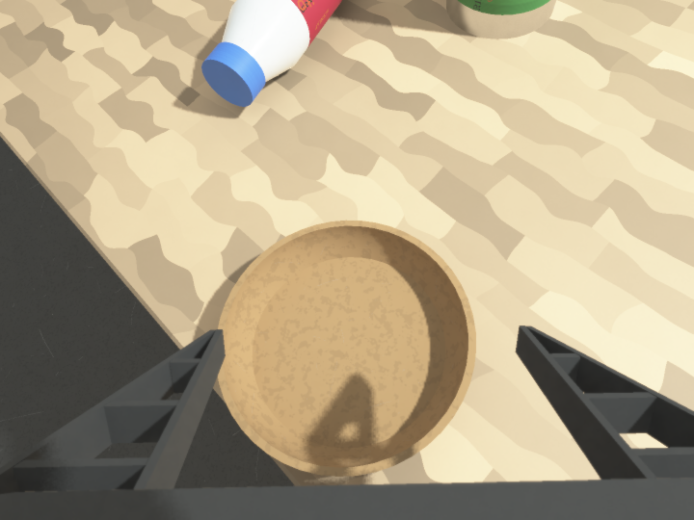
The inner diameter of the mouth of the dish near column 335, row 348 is 9.4 cm.
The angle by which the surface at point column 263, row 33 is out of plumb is 47°.
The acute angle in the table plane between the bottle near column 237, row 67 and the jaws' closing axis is 62°.
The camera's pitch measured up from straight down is 27°.
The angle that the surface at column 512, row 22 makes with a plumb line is 0°.
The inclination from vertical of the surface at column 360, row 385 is 90°.
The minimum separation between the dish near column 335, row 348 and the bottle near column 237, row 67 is 8.6 cm.
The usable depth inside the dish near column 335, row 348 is 1.6 cm.
